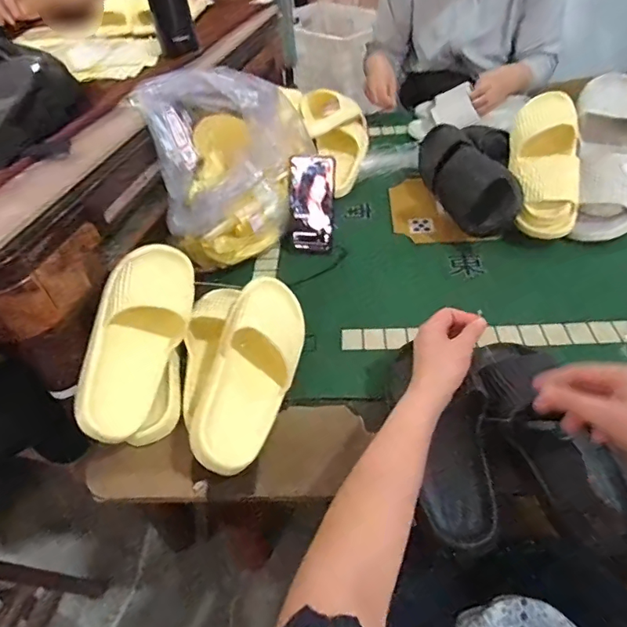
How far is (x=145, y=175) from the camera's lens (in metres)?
0.657

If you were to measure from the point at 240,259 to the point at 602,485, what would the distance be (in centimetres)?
58.5

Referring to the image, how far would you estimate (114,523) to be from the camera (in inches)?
40.66

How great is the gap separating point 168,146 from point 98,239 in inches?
7.41

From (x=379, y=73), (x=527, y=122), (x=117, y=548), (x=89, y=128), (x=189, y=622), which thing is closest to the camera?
(x=89, y=128)

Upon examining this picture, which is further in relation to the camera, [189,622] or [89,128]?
[189,622]

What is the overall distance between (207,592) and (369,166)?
96.4cm

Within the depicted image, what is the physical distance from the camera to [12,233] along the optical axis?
1.619ft

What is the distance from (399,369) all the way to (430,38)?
1.158m

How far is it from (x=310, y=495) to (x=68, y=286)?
0.368 metres

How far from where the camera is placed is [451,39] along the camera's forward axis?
4.331ft

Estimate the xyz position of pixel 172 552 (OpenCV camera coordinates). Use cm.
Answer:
(-30.1, 51.0, 100.8)

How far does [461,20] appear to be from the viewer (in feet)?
4.217

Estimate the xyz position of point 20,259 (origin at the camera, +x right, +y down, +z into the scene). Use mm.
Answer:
(-311, -57, 501)

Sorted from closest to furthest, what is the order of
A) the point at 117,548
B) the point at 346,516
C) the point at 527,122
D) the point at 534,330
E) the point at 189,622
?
the point at 346,516, the point at 534,330, the point at 527,122, the point at 189,622, the point at 117,548

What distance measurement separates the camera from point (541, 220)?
0.769m

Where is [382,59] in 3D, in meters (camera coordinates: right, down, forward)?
(0.165, -0.613, 1.138)

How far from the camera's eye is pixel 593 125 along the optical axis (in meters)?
0.826

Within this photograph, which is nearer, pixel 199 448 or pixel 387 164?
pixel 199 448

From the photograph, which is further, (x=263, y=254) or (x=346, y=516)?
(x=263, y=254)

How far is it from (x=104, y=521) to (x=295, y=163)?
0.860m

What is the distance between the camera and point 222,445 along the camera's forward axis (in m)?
0.519

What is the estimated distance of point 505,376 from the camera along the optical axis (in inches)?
21.18
